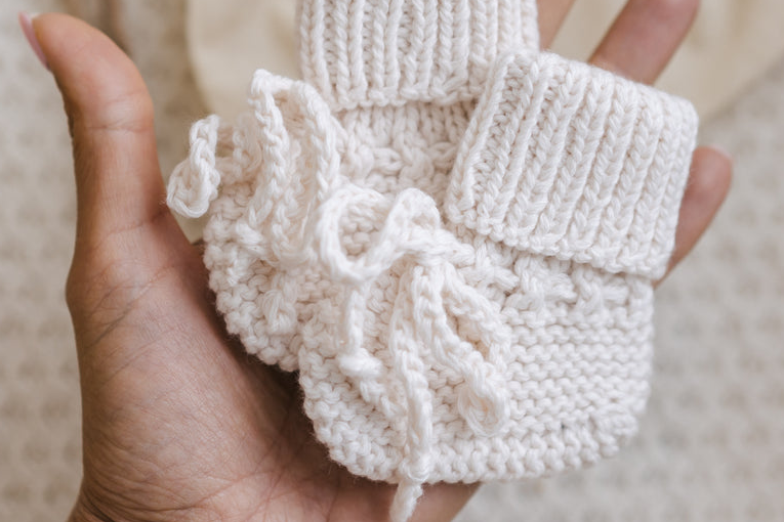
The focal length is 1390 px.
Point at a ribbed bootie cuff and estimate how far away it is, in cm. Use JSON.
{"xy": [574, 165], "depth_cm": 26.2}
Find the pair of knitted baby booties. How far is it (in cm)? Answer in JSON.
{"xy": [444, 213], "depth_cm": 26.5}
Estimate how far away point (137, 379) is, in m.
0.26
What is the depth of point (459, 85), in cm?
26.9
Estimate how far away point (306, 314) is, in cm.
25.8
